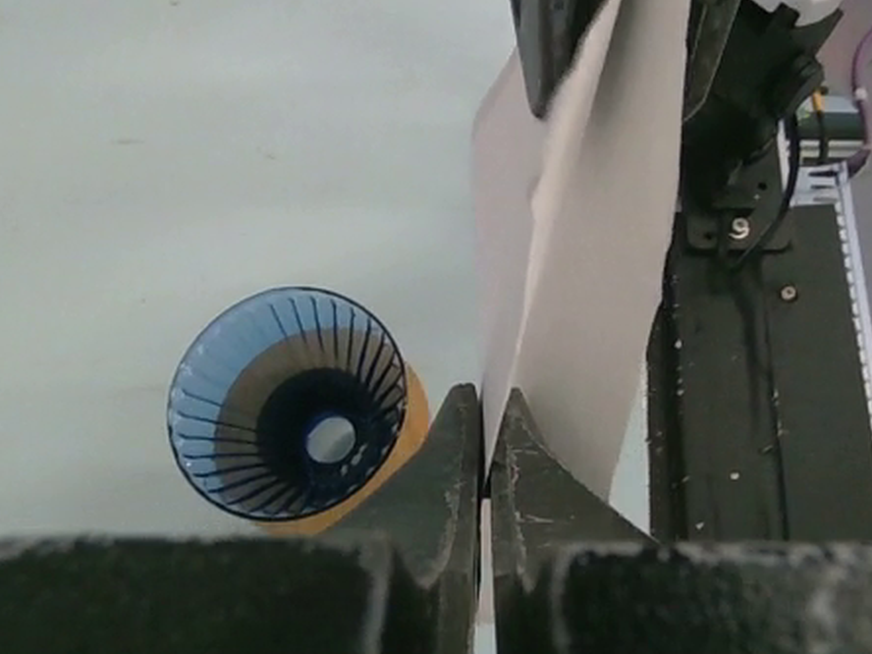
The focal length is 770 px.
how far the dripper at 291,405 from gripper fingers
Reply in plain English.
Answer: 234 mm away.
